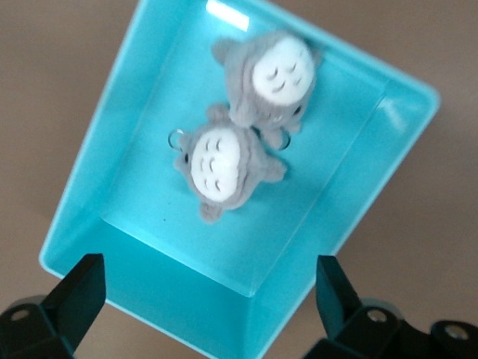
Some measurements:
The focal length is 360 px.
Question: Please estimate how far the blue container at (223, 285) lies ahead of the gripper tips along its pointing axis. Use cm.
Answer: Approximately 27 cm

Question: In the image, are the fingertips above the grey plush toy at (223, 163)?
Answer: No

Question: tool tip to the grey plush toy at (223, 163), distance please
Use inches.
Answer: Approximately 7 in

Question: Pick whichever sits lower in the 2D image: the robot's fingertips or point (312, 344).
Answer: Point (312, 344)

